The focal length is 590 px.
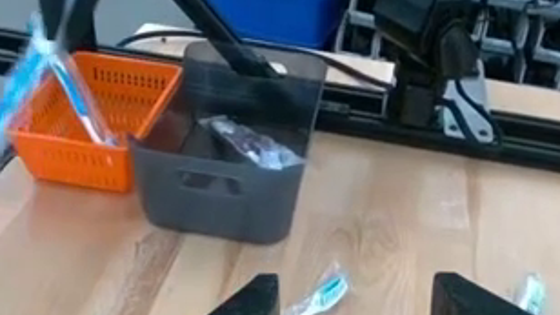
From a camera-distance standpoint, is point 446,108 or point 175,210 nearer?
point 175,210

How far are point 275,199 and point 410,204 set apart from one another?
5.90 inches

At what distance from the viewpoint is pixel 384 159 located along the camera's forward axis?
59.1 cm

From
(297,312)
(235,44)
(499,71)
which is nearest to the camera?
(297,312)

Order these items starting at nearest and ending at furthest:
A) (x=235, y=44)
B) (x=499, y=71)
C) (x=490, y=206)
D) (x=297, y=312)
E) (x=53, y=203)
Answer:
(x=297, y=312) → (x=53, y=203) → (x=490, y=206) → (x=235, y=44) → (x=499, y=71)

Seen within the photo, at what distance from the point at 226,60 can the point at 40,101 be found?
17.8 cm

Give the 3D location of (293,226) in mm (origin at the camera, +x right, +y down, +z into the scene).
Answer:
(12, 59, 498)

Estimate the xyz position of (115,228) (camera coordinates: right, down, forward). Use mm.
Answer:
(-134, 58, 482)

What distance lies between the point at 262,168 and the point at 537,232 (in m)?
0.262

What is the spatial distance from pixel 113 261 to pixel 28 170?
0.131 metres

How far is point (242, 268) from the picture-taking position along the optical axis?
1.491 feet

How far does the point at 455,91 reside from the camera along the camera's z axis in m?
0.624

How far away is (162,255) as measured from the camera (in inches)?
18.10

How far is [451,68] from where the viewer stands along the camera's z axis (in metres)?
0.554

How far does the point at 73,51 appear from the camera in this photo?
0.598 meters

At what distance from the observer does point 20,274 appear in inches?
17.10

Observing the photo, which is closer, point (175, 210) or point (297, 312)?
point (297, 312)

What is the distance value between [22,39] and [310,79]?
34.2 cm

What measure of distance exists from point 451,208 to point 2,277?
1.238 ft

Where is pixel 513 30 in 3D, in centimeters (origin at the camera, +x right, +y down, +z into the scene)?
(84.2, -45.5, 211.9)

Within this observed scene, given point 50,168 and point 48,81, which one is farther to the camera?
point 48,81

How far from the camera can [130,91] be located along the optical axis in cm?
61.1

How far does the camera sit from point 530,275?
18.22 inches
